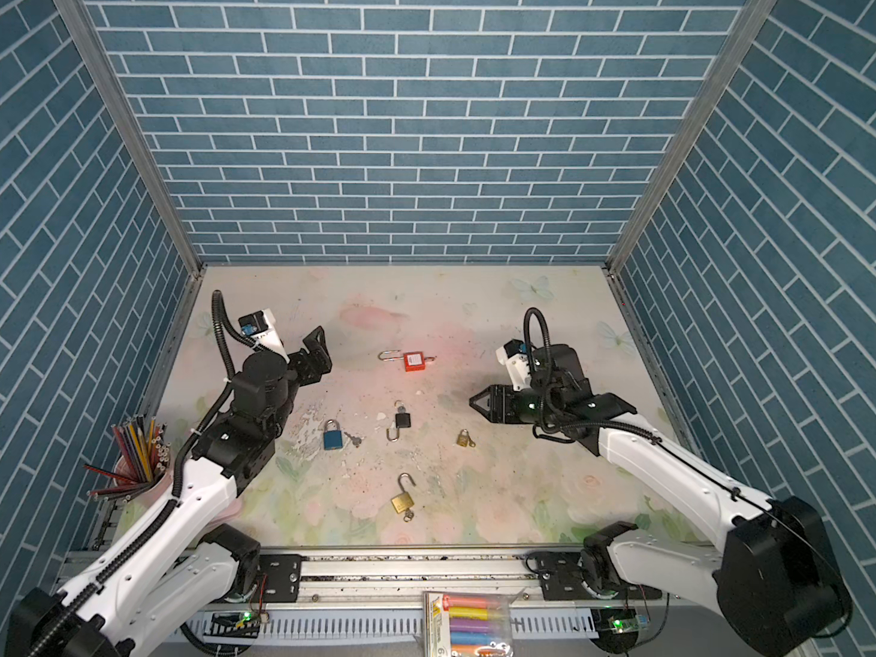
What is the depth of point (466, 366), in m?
1.03
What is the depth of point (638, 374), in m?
1.03
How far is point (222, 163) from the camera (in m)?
1.03
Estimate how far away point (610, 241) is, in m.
1.22
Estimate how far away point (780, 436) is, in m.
0.75
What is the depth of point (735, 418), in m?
0.85
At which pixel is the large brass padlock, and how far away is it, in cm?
(402, 503), 84.0 cm
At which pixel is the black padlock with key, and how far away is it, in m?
(402, 418), 0.943 m
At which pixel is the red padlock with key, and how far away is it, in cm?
(413, 362), 101.4 cm
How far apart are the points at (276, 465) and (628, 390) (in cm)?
78.8
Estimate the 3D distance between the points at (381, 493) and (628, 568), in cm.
42.0
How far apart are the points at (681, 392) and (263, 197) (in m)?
1.09
